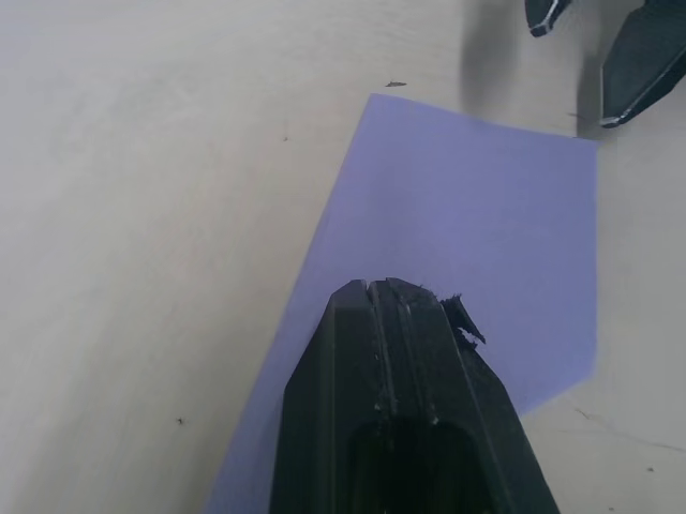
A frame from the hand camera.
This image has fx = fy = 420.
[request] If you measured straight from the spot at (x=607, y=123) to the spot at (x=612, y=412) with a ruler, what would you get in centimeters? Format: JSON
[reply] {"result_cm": 7.8}
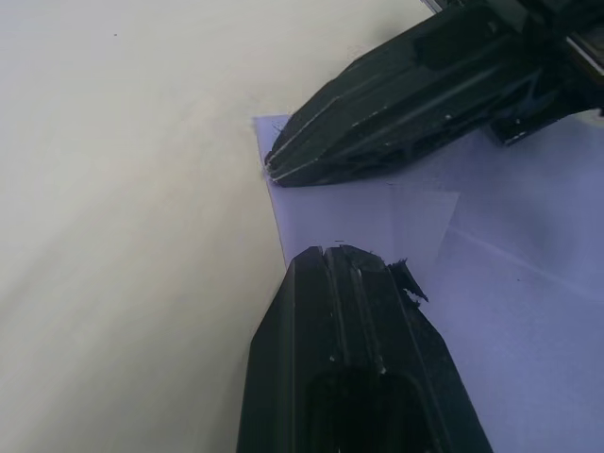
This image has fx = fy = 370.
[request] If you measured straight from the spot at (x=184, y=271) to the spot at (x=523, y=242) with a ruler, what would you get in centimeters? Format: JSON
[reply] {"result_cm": 9.4}
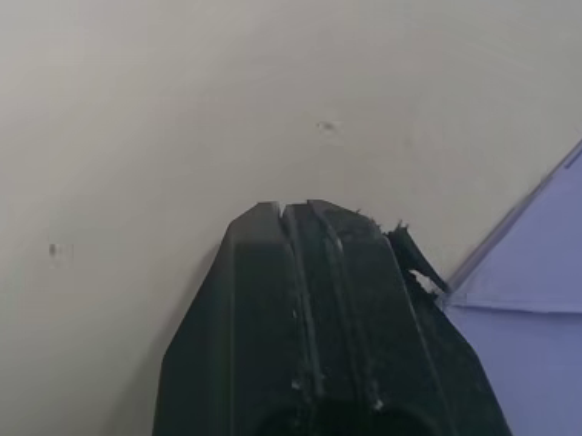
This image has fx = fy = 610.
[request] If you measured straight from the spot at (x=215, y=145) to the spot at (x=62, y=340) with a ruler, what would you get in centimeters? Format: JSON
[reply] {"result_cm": 4.2}
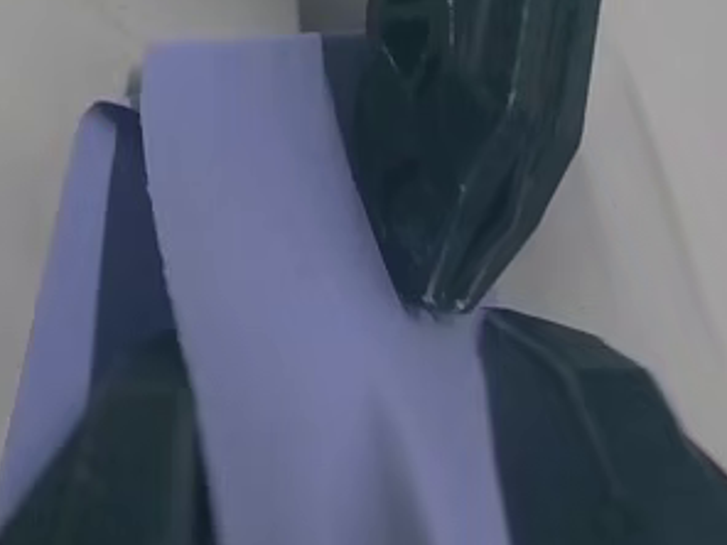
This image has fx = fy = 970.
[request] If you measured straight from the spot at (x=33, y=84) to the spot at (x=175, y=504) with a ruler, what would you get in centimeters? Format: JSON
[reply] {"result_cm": 6.2}
